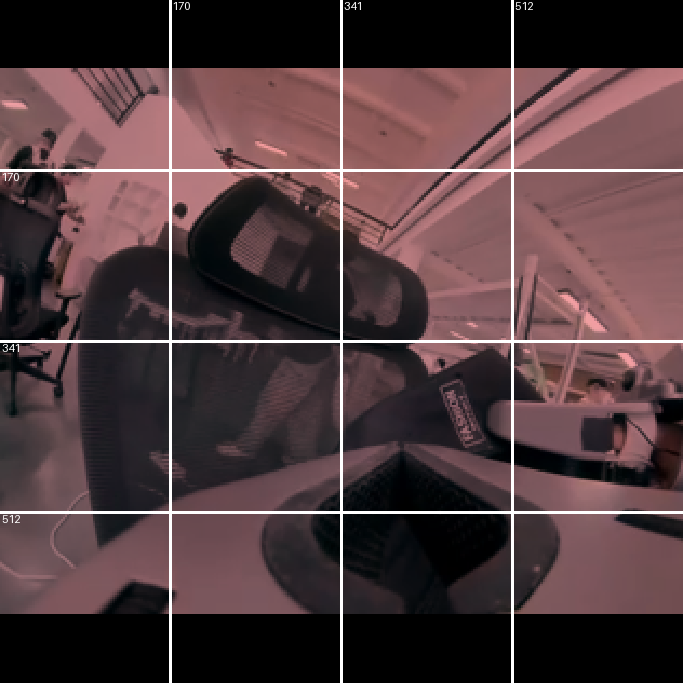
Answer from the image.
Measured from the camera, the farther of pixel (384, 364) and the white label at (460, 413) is pixel (384, 364).
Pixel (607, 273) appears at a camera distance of 1.63m.
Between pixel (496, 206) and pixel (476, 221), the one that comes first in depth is pixel (496, 206).
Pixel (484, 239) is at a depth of 2.39m.
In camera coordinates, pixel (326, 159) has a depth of 6.25m.
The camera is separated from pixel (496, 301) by 1.34m.
